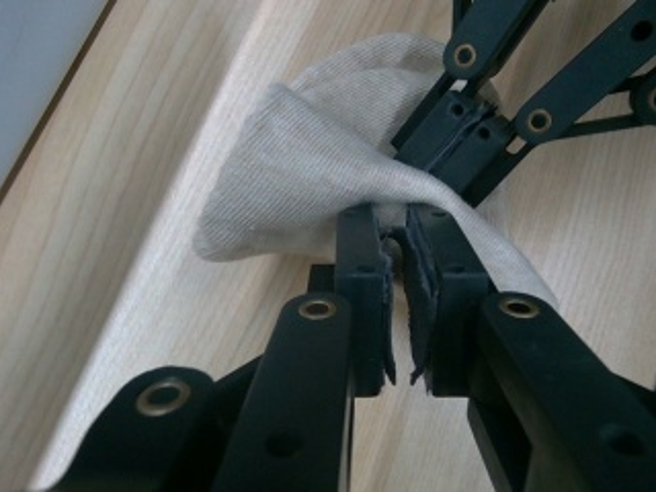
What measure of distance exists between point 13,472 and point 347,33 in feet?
0.551

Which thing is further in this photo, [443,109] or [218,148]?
[218,148]

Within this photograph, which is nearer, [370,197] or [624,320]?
[370,197]

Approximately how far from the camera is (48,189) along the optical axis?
0.143 meters

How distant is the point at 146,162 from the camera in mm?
146

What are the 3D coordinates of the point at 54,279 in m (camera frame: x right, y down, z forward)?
(-0.081, 0.010, 0.138)

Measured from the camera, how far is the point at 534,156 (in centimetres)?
14.9

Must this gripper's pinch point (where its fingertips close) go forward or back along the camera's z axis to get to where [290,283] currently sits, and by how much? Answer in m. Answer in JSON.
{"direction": "forward", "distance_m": 0.032}

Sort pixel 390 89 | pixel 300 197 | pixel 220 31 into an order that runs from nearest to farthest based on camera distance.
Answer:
pixel 300 197, pixel 390 89, pixel 220 31

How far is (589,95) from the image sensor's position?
87 mm

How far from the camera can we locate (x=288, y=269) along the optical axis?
0.140 metres

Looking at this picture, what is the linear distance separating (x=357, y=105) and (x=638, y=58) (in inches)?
2.34

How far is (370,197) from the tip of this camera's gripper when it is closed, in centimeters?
1.8

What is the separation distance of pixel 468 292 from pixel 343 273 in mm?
21

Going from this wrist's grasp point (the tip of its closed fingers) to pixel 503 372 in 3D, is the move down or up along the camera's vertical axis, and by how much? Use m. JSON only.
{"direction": "down", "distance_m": 0.022}

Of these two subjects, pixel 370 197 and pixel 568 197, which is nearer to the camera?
pixel 370 197

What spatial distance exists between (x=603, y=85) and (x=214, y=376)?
123mm

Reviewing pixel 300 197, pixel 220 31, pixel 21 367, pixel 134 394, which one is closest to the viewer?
pixel 134 394

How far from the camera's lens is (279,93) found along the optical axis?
0.268 feet

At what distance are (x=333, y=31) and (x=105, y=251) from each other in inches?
4.13

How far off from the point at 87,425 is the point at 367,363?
9.5cm

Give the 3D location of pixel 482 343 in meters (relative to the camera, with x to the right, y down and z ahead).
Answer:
(0.024, 0.015, 0.067)

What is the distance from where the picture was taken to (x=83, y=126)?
148 mm

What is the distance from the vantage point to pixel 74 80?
0.495 feet

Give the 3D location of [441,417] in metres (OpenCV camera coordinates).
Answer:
(0.034, 0.052, 0.132)

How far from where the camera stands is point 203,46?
0.155m

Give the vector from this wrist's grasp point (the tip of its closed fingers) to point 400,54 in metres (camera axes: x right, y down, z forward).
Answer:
(0.008, -0.050, 0.018)
